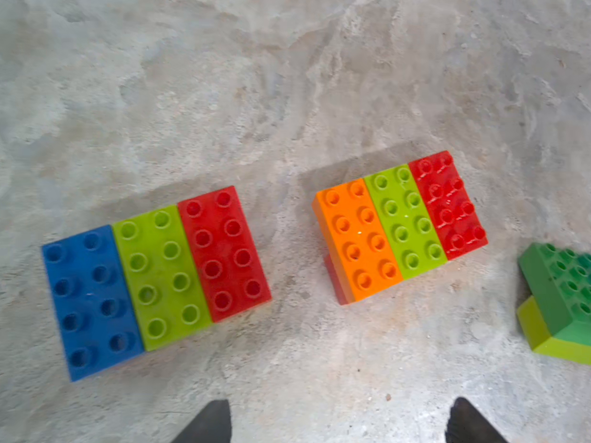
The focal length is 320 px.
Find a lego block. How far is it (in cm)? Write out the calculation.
Pixel: (98, 328)
Endpoints: (73, 236), (108, 367)
Size in the image = √((108 − 73)² + (367 − 236)²) = 136 px
Physical size ≈ 6.2 cm
Distance from the camera = focal length × physical size ÷ size in the image = 320 × 6.2 ÷ 136 = 14.6 cm
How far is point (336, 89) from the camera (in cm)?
24.9
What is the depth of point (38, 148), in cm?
19.7
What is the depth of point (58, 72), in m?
0.210
